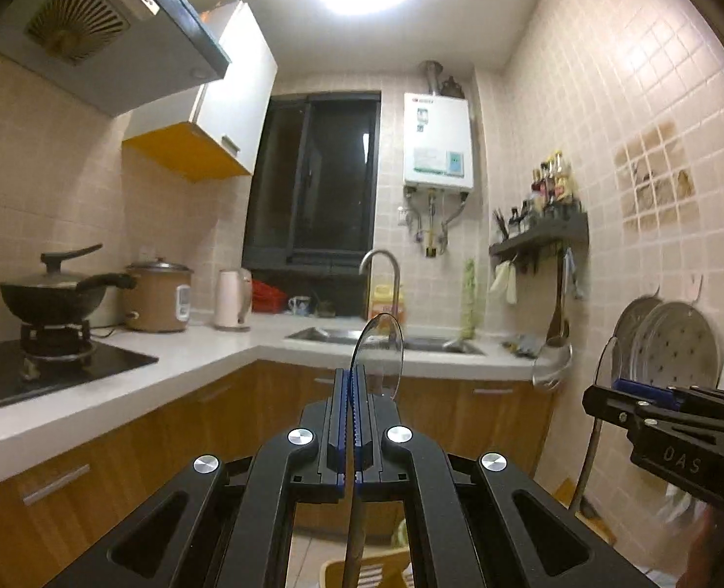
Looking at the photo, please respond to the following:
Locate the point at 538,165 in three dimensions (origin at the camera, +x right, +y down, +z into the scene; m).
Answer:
(0.769, -0.559, 1.059)

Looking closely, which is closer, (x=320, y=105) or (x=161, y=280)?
(x=161, y=280)

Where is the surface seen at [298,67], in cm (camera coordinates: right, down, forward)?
(-37.6, -141.6, 145.6)

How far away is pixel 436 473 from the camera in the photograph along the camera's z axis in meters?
0.06

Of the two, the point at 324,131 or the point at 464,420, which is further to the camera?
the point at 324,131

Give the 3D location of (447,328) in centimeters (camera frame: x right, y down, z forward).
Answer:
(42.4, 16.8, 145.1)

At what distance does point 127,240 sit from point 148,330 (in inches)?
15.42

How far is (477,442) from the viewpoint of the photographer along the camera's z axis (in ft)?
2.88

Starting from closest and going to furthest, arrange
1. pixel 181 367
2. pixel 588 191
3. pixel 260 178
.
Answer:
pixel 181 367
pixel 588 191
pixel 260 178

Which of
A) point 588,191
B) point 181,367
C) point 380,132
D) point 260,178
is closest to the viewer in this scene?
point 181,367

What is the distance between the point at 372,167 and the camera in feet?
4.97

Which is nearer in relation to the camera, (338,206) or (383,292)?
(383,292)

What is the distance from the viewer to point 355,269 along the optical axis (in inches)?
60.07

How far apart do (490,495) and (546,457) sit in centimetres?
113.8

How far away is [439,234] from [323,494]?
1.47 m

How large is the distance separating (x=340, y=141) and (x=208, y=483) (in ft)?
5.78

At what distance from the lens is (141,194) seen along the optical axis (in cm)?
93.1

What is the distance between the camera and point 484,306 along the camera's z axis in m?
1.32

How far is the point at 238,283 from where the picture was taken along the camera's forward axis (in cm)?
108.5

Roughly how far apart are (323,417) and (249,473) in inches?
1.33

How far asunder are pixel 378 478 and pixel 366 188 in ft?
5.23

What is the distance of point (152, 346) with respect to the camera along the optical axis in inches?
26.42

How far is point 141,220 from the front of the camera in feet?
3.15
